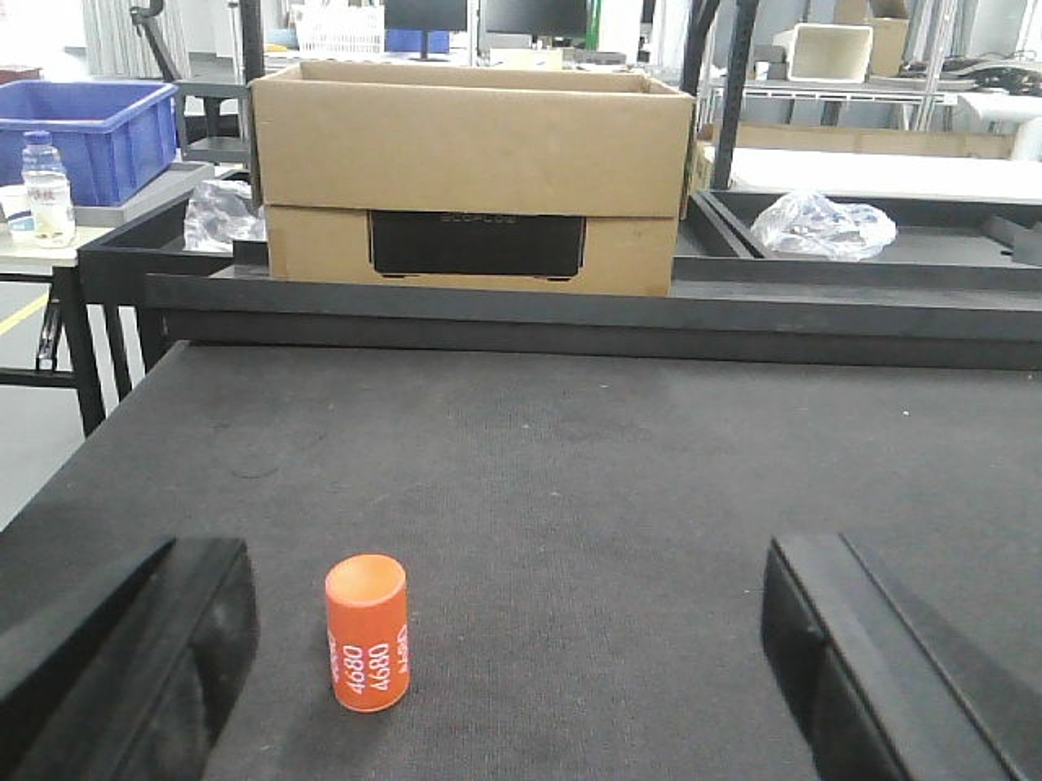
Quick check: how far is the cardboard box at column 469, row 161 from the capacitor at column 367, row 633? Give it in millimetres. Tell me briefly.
Approximately 544 mm.

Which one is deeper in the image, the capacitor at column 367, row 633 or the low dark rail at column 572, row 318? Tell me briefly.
That's the low dark rail.

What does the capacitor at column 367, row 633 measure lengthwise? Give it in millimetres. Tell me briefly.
86 mm.

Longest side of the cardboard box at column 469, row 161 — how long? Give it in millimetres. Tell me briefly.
Roughly 452 mm.

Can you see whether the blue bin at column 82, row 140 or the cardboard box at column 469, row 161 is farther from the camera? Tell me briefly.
The blue bin, by depth.

